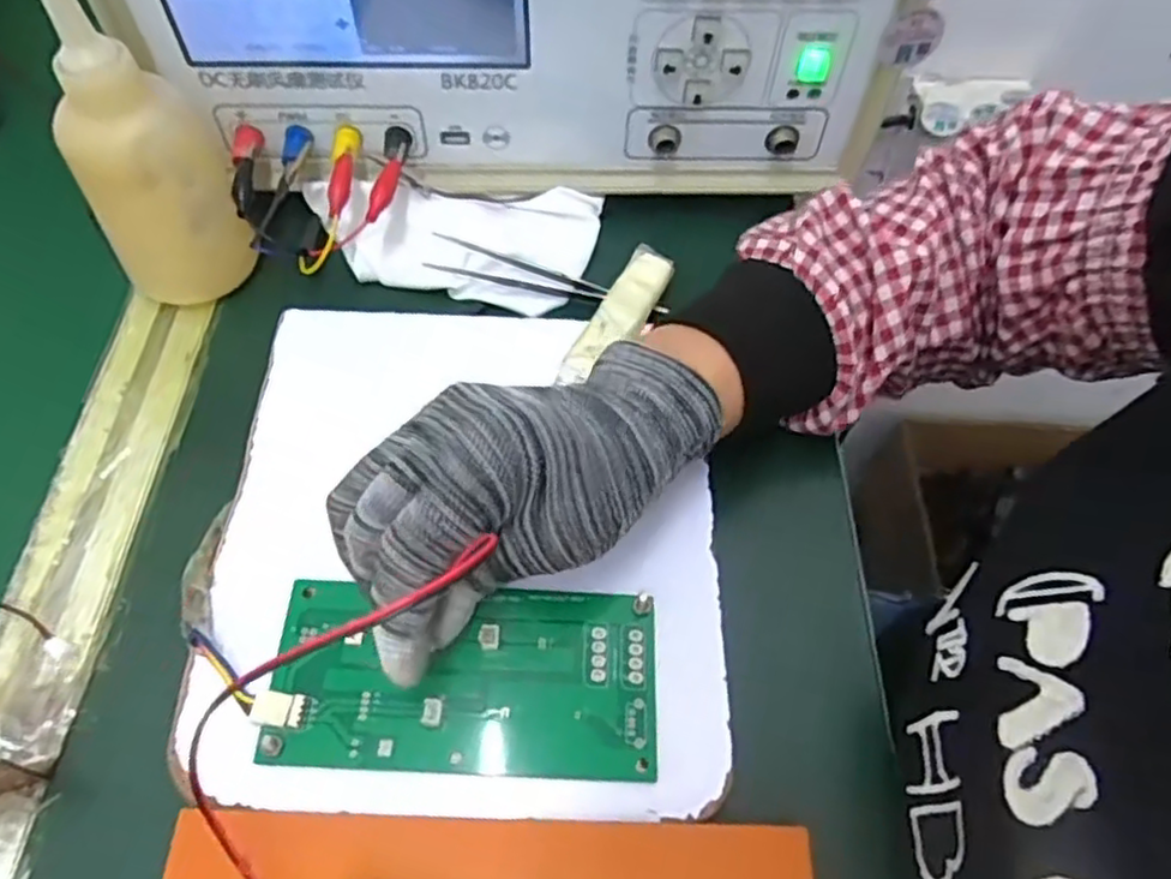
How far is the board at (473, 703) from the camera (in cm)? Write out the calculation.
Edges: (254, 695), (656, 714)
Physical size ≈ 14.3 cm
Size in pixels = sqrt((656 - 254)^2 + (714 - 695)^2) = 402 px
Focal length ≈ 790 px
Distance = focal length * physical size / size in pixels = 790 * 14.3 / 402 = 28.1 cm
